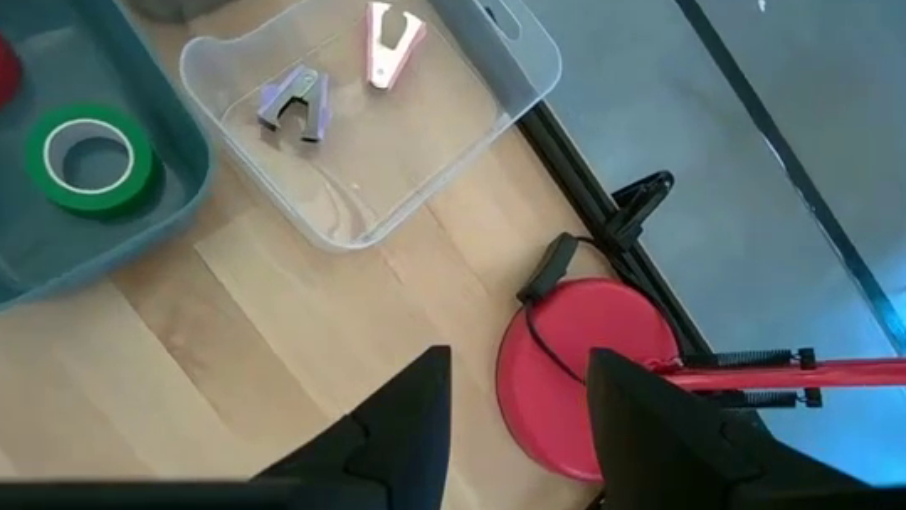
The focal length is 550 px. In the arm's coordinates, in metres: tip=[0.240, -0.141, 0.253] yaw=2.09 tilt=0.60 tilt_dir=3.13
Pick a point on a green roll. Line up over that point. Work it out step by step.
Green roll: at (78, 122)
Spot straight below the gripper: (356, 363)
Gap right in the image ≈ -0.162 m
Gap up in the image ≈ 0.132 m
Image right, in the arm's axes = (cos(yaw), sin(yaw)) = (cos(2.09), sin(2.09)) = (-0.496, 0.868)
Image up, in the arm's axes = (-sin(yaw), cos(yaw)) = (-0.868, -0.496)
Move = gap right × image right + gap up × image up = -0.162 × (-0.496, 0.868) + 0.132 × (-0.868, -0.496) = (-0.034, -0.206) m
Goal = tip + move = (0.240, -0.141) + (-0.034, -0.206) = (0.206, -0.347) m
Length of the move = √((-0.034)² + (-0.206)²) = 0.209 m
Lined up to begin with (within 0.02 m)? 0.209 ≥ 0.02, so no
